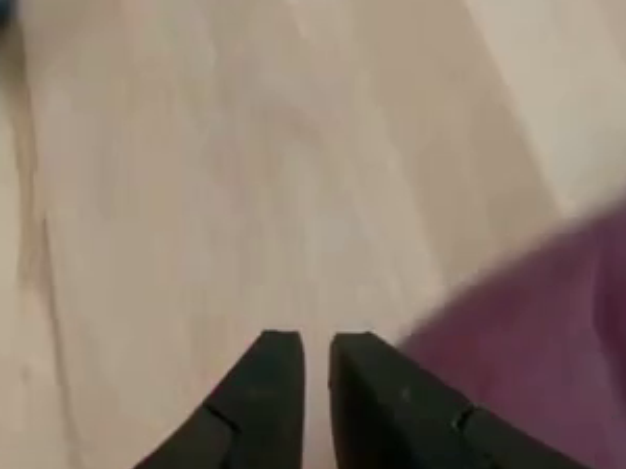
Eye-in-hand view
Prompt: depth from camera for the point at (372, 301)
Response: 24.6 centimetres

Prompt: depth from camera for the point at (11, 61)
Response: 28.2 centimetres

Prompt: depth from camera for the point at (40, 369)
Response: 23.9 centimetres

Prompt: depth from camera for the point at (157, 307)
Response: 24.6 centimetres

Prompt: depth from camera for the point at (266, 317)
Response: 24.4 centimetres

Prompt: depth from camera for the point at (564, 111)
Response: 26.9 centimetres

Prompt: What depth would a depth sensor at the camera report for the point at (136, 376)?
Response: 23.8 centimetres

